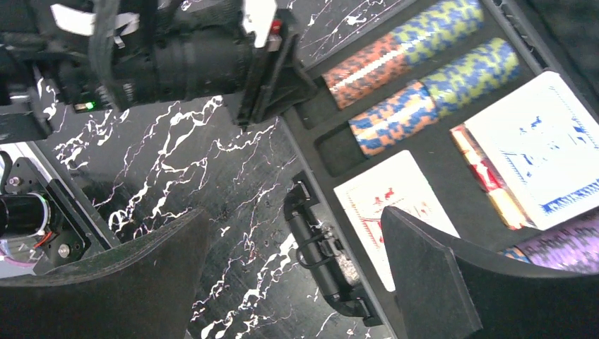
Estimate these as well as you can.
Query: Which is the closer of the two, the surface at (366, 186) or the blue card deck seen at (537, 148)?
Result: Going with the blue card deck seen at (537, 148).
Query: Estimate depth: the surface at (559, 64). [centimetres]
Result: The camera is 22.7 centimetres from the surface at (559, 64).
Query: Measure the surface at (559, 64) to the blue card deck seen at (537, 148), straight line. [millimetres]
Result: Approximately 72 millimetres.
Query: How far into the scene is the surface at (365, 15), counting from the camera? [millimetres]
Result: 334 millimetres from the camera.
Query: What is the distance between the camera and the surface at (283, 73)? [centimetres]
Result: Depth: 24.2 centimetres.
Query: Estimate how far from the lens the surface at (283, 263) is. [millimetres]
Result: It's roughly 352 millimetres from the lens.
